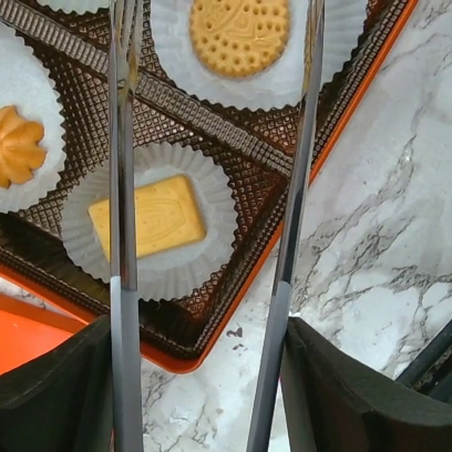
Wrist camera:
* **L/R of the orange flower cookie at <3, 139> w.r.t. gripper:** Left
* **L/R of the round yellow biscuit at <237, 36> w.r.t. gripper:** Right
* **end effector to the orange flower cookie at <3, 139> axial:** 11.7 centimeters
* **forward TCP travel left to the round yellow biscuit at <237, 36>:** 13.5 centimeters
